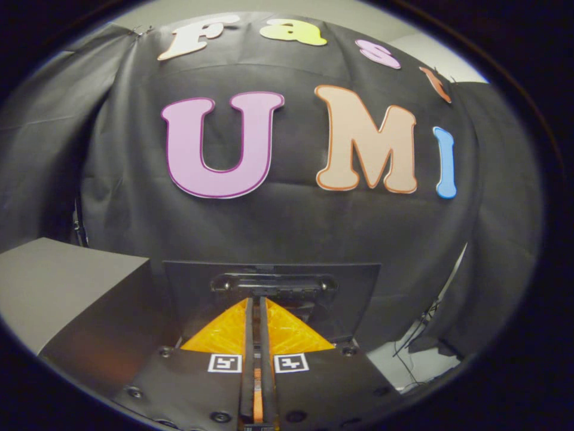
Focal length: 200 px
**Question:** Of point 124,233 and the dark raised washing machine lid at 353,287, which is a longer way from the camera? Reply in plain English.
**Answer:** Probably point 124,233.

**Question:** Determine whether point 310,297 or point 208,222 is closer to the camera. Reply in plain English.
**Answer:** It's point 310,297.

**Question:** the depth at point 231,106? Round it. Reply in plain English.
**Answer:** Approximately 37cm.

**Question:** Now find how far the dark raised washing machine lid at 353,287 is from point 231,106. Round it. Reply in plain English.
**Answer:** Roughly 48cm.

